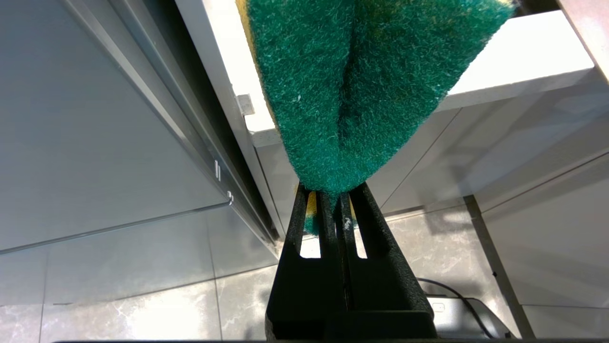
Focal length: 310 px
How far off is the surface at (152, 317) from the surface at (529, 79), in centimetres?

116.3 centimetres.

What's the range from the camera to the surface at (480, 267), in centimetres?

98.9 centimetres.

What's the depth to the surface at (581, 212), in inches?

27.7 inches.

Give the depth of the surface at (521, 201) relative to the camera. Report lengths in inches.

34.4 inches.

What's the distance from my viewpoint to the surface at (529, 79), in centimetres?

38.5 centimetres.

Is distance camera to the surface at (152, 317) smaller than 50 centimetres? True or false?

False.

